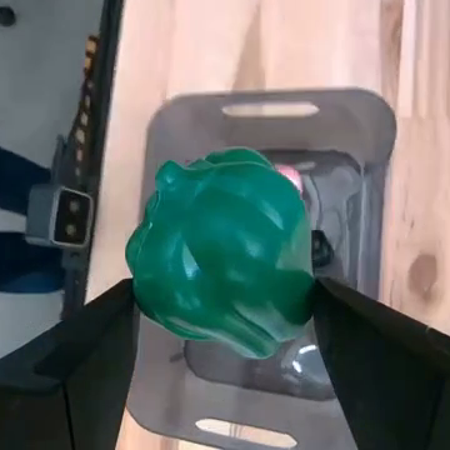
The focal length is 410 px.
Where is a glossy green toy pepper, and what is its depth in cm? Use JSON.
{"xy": [219, 263], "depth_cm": 8.8}
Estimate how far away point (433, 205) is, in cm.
26.8
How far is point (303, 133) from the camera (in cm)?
27.0
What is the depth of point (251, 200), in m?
0.093
